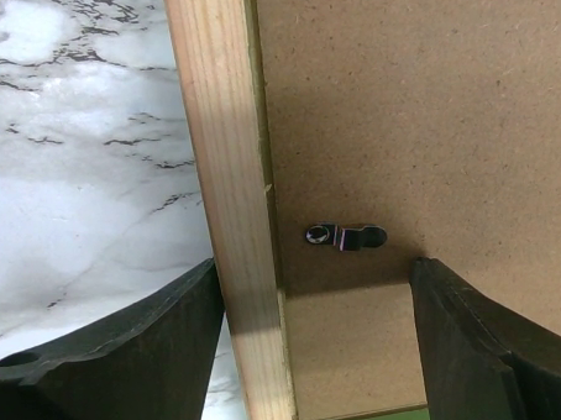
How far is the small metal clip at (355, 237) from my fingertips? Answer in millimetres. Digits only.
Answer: 15
